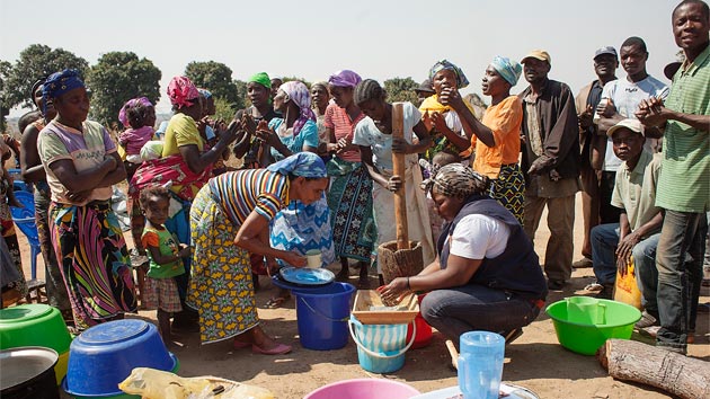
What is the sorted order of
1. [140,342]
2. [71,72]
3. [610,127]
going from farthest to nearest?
[610,127], [71,72], [140,342]

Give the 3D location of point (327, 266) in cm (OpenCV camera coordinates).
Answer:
(-27, 66, 529)

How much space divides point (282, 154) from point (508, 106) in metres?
2.13

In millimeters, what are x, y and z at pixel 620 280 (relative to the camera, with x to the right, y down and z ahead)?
(2100, 638, 4273)

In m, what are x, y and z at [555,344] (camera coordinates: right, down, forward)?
(1.46, 1.06, 3.95)

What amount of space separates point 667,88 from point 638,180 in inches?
29.4

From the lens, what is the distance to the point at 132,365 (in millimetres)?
2754

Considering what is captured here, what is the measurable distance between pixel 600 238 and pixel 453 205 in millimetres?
2160

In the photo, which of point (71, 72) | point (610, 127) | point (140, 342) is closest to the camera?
point (140, 342)

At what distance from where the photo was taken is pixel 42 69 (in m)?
34.1

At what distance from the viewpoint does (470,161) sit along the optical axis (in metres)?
5.57

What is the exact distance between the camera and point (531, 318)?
11.4ft

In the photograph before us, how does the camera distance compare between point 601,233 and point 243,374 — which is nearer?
point 243,374

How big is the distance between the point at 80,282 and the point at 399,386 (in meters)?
2.22

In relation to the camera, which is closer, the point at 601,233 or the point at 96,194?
the point at 96,194

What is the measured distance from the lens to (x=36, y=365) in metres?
2.82

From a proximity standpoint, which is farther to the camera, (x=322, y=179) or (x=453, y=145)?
(x=453, y=145)

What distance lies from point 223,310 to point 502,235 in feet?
6.35

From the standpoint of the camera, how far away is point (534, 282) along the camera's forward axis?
11.1 feet

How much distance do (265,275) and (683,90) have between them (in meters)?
3.98

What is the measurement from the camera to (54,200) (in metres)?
3.49

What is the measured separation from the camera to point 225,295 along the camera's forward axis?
12.2 feet

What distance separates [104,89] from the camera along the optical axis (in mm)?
32594
